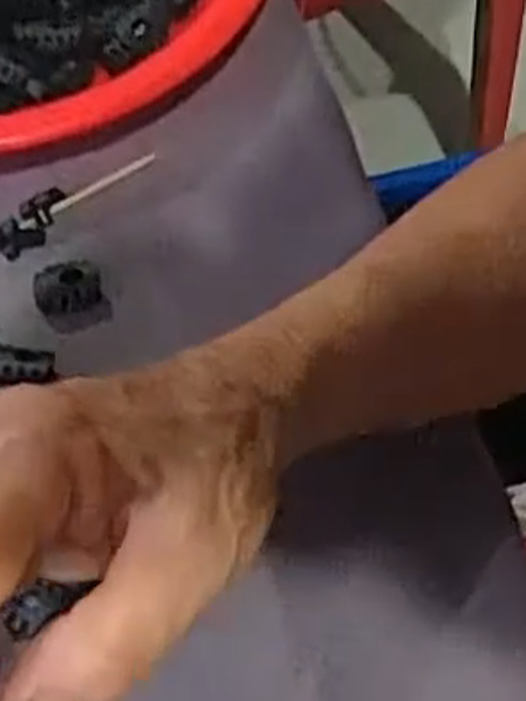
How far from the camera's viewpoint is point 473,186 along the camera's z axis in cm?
34.6

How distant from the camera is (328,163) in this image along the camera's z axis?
397 mm

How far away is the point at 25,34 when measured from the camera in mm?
395

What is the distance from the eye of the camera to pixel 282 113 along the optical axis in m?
0.40

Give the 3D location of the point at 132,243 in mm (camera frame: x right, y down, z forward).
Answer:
(-45, -36, 370)

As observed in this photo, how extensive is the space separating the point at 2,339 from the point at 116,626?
15.5 centimetres

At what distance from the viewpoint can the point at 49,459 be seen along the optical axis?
0.21 metres

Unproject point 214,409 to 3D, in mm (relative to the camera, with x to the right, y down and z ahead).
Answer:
(-11, 14, 244)

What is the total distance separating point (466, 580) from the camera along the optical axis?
1.056 ft

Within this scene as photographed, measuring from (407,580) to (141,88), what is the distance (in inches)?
7.33

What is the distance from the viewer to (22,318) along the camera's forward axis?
0.35 meters

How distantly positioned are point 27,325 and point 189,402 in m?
0.12

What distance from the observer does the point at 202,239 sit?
1.232ft

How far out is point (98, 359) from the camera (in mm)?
353

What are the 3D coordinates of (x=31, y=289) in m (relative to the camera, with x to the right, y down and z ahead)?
(-0.078, -0.020, 0.357)
